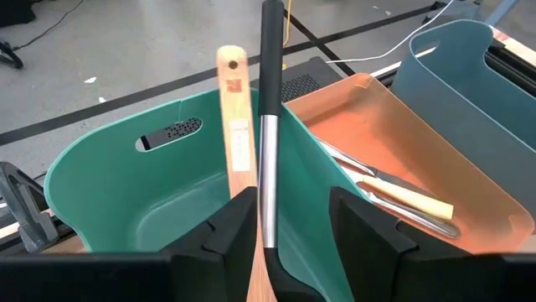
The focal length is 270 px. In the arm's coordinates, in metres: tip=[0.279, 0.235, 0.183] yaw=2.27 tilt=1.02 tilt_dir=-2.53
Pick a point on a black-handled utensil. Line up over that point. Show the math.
Black-handled utensil: at (270, 126)
Going straight down, the gripper lands at: (264, 269)
Error right in the picture ≈ -0.002 m
Error up in the picture ≈ 0.103 m
Picture right, in the arm's axes = (cos(yaw), sin(yaw)) = (cos(2.27), sin(2.27)) = (-0.644, 0.765)
Picture up, in the arm's axes = (-sin(yaw), cos(yaw)) = (-0.765, -0.644)
Move = error right × picture right + error up × picture up = -0.002 × (-0.644, 0.765) + 0.103 × (-0.765, -0.644) = (-0.078, -0.068) m
Goal = tip + move = (0.279, 0.235) + (-0.078, -0.068) = (0.201, 0.167) m
Length of the move = √((-0.078)² + (-0.068)²) = 0.103 m
Lined up before moving (within 0.02 m)? 0.103 ≥ 0.02, so no
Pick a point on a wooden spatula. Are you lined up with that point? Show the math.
Wooden spatula: at (237, 126)
Going straight down, the gripper lands at: (264, 269)
Error right in the picture ≈ -0.028 m
Error up in the picture ≈ 0.098 m
Picture right, in the arm's axes = (cos(yaw), sin(yaw)) = (cos(2.27), sin(2.27)) = (-0.644, 0.765)
Picture up, in the arm's axes = (-sin(yaw), cos(yaw)) = (-0.765, -0.644)
Move = error right × picture right + error up × picture up = -0.028 × (-0.644, 0.765) + 0.098 × (-0.765, -0.644) = (-0.057, -0.085) m
Goal = tip + move = (0.279, 0.235) + (-0.057, -0.085) = (0.222, 0.150) m
Length of the move = √((-0.057)² + (-0.085)²) = 0.102 m
Lined up (within 0.02 m)? 0.102 ≥ 0.02, so no
